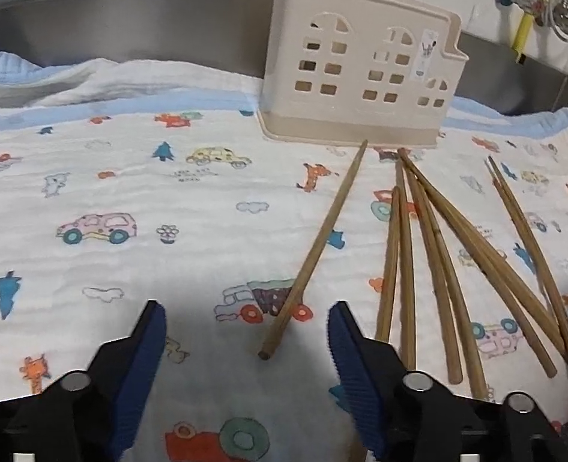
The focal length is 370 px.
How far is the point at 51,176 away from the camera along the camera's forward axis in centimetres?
23.8

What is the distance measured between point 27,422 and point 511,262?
1.027ft

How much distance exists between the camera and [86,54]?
0.317 m

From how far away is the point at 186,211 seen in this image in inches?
9.38

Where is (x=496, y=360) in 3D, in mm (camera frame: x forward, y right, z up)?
(195, 134, -81)

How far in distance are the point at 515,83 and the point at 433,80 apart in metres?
0.351

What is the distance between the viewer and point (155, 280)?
19.5cm

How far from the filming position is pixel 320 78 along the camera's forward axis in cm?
29.1

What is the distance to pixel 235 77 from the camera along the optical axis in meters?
0.373

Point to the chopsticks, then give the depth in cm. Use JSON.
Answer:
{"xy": [430, 260], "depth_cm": 24.4}

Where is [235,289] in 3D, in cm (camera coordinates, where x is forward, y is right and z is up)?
(20.2, -2.7, -3.3)

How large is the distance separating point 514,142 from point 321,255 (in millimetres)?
408

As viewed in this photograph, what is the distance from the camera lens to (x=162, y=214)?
232 millimetres

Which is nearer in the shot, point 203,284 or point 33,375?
point 33,375

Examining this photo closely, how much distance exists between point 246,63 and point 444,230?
270 millimetres

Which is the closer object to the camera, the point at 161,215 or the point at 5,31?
the point at 161,215

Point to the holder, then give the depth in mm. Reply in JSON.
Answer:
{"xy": [358, 68], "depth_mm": 286}

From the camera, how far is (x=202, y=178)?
0.870ft

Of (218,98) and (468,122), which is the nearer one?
(218,98)
